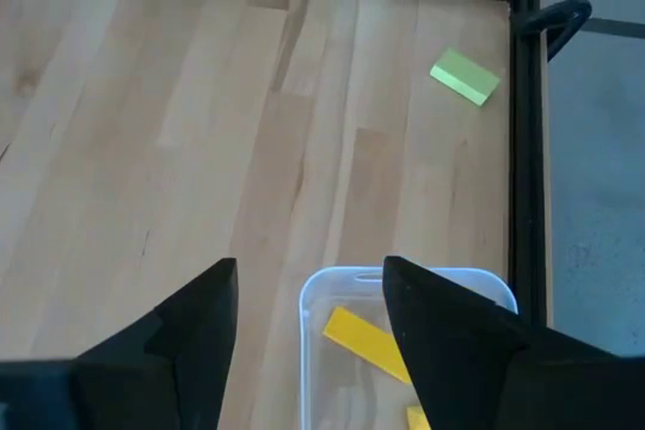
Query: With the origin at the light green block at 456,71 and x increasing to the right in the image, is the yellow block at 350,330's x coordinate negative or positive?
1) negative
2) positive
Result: 1
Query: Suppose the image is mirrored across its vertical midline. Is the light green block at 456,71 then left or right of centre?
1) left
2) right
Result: 1
